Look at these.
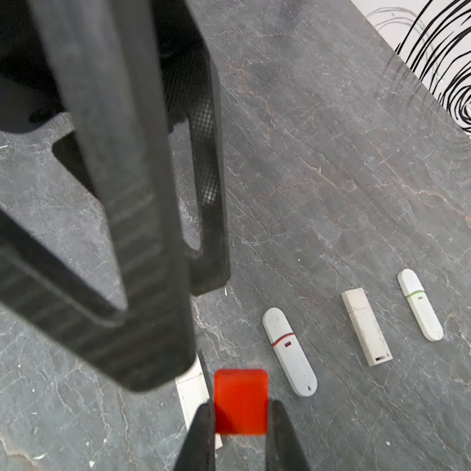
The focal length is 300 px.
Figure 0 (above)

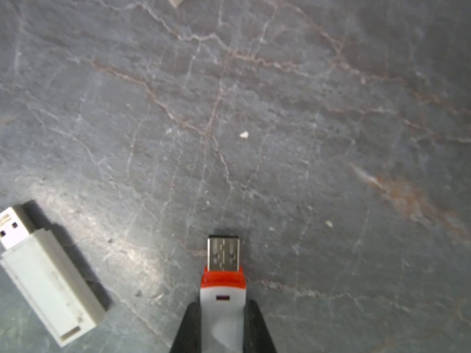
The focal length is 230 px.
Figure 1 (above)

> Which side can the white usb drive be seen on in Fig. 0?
right
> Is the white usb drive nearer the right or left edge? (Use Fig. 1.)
left
